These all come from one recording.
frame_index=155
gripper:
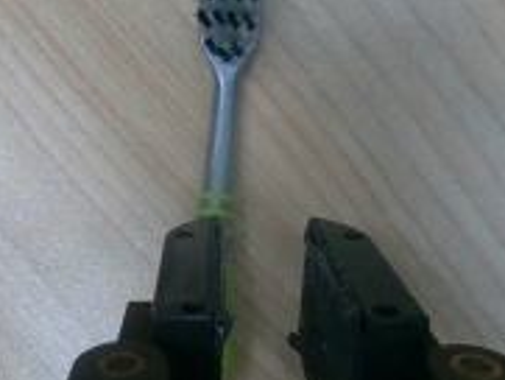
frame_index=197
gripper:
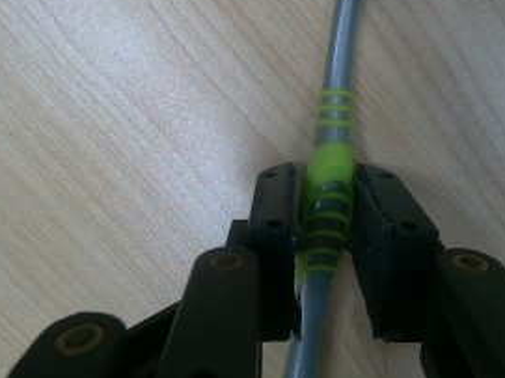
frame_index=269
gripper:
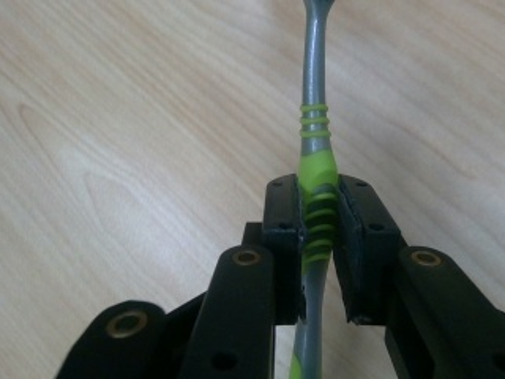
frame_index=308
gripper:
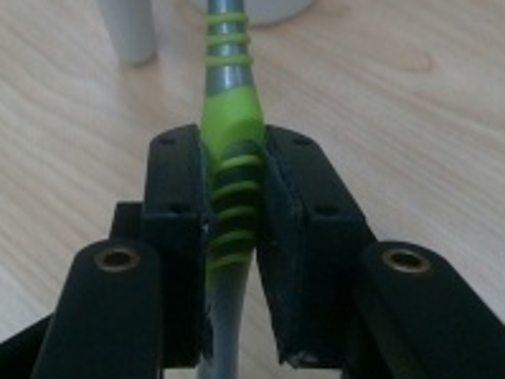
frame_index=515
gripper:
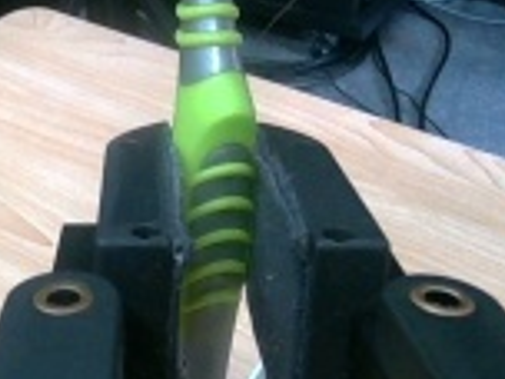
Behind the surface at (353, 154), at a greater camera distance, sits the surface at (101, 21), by 1.15 metres.
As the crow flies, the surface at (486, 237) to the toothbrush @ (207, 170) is 0.31 metres.
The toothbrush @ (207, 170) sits 0.10 metres from the camera.
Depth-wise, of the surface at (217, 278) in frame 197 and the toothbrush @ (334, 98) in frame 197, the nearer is the surface at (217, 278) in frame 197.
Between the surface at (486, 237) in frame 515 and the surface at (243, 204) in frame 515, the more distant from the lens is the surface at (486, 237) in frame 515.
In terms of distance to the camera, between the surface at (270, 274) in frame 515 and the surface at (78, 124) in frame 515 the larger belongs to the surface at (78, 124) in frame 515.
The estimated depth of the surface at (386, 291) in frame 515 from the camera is 0.08 metres.
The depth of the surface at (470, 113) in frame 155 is 0.14 metres.
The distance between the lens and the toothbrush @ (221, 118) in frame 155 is 0.13 metres.
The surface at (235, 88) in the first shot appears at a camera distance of 0.13 metres.
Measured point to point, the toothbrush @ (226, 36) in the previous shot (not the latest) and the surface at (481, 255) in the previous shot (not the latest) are 0.15 metres apart.
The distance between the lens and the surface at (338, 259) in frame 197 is 0.09 metres.
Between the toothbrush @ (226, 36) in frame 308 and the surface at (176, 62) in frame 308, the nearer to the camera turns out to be the toothbrush @ (226, 36) in frame 308.
